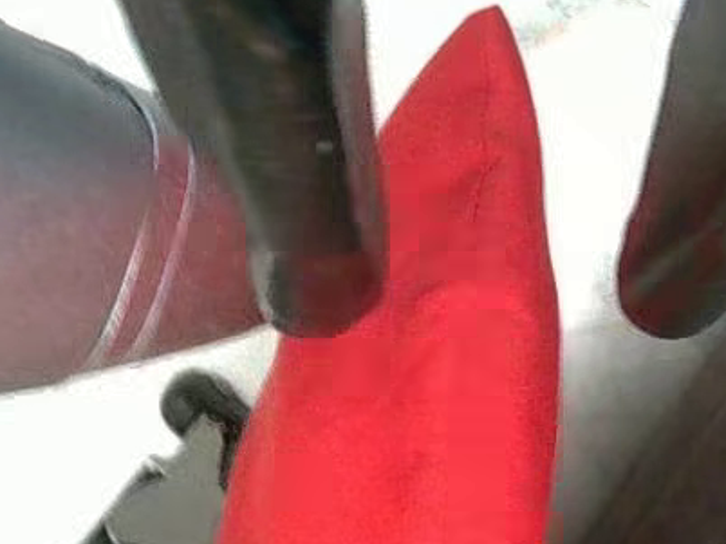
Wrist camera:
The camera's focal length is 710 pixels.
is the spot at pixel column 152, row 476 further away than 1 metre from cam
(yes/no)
No.

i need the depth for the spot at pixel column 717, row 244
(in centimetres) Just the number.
7.2

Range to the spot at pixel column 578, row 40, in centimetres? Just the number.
67.4

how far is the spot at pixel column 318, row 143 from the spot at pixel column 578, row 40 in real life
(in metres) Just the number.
0.679

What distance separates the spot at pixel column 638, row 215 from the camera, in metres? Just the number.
0.089

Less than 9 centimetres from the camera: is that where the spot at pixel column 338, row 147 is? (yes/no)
Yes.

